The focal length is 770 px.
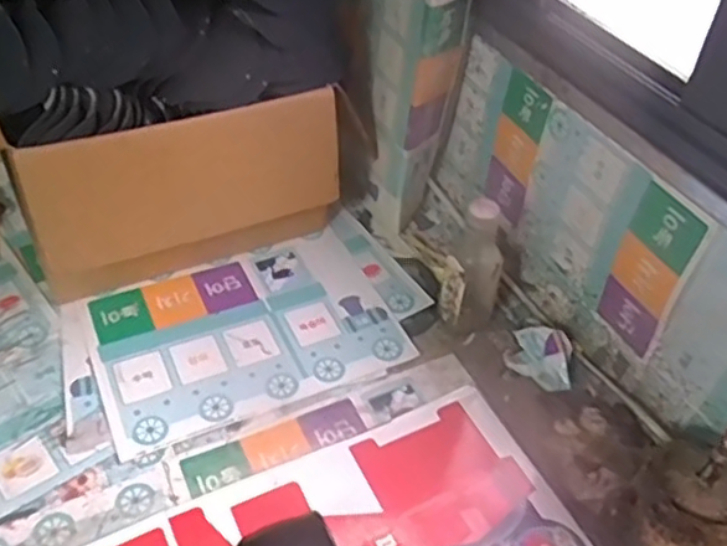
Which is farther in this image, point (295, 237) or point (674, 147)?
point (295, 237)

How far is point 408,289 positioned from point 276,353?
222 mm

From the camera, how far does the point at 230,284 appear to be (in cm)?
112.0

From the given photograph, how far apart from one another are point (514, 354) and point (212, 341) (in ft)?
1.32

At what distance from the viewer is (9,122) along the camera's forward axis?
37.81 inches

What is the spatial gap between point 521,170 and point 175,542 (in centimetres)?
64.8

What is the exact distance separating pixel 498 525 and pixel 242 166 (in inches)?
21.63

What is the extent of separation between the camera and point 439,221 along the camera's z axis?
4.118 feet

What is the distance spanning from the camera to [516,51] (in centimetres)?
101.4

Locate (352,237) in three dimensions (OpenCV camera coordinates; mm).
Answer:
(-16, -57, 1220)

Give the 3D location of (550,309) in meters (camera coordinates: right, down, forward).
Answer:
(0.263, 0.050, 1.080)

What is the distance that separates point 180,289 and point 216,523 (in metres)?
0.39

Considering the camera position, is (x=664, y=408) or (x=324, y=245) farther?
(x=324, y=245)

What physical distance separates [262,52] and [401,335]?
42.0 centimetres

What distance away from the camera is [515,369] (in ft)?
3.34

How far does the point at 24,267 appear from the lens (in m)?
1.13

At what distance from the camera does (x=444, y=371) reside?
1.02 meters

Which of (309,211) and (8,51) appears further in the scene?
(309,211)

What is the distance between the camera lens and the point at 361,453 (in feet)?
3.00

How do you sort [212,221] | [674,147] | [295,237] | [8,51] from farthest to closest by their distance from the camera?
[295,237], [212,221], [8,51], [674,147]

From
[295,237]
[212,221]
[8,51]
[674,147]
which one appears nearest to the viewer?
[674,147]

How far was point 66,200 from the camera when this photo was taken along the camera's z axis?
0.93 metres

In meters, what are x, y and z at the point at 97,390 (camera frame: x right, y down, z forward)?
(-0.329, 0.144, 0.964)
